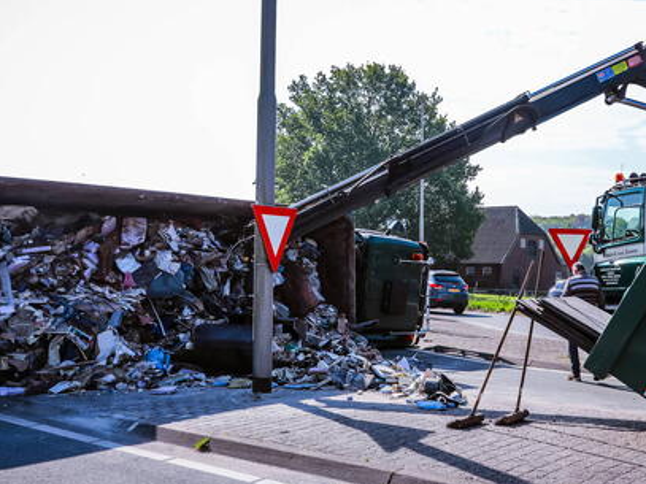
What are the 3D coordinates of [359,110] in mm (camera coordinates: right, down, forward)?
(2582, -9172, 53658)

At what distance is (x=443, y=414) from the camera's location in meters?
7.37

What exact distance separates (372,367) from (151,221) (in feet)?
13.7

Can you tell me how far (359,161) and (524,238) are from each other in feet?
84.2

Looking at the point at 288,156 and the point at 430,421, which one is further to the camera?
the point at 288,156

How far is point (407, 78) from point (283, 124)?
9.87 m

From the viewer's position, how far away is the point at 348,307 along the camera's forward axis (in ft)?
42.8

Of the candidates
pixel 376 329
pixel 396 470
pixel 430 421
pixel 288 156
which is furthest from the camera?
pixel 288 156

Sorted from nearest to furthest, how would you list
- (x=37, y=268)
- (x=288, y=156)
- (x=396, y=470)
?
(x=396, y=470), (x=37, y=268), (x=288, y=156)

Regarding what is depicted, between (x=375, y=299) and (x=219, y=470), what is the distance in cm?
824

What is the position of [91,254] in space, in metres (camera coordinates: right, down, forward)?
(-3.30, 0.18, 11.46)

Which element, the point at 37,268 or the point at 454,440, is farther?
the point at 37,268

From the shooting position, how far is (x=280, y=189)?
55882 millimetres

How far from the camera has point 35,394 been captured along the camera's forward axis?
930cm

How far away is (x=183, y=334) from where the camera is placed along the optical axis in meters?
11.1

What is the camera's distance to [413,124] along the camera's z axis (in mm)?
53275

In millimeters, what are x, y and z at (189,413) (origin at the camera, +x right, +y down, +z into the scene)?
(-1295, 1683, 7730)

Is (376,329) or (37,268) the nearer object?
(37,268)

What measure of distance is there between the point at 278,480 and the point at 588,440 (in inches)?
99.3

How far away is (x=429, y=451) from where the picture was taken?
5839 mm

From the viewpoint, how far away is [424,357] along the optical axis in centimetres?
1311

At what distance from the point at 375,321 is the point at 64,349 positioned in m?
5.50

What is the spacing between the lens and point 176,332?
1125 cm
